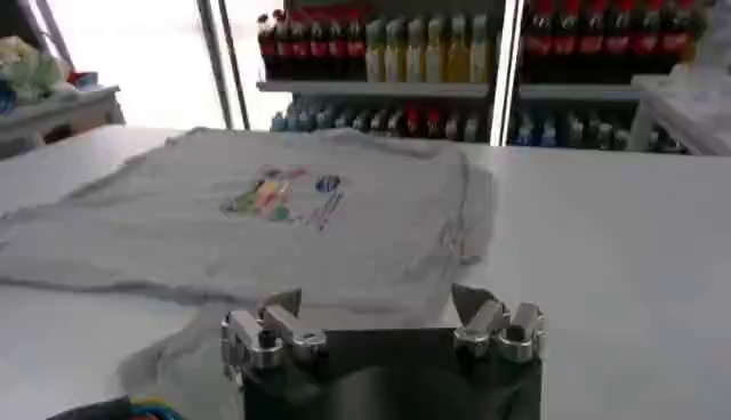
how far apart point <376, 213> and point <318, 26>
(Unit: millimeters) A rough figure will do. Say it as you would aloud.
One thousand one hundred thirty-three millimetres.
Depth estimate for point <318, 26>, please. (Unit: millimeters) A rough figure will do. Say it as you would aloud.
One thousand three hundred twenty-nine millimetres.
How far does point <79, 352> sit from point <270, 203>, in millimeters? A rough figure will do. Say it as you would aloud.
Two hundred thirty-three millimetres.
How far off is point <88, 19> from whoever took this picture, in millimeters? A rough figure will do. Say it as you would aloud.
Two thousand three hundred ninety-one millimetres.
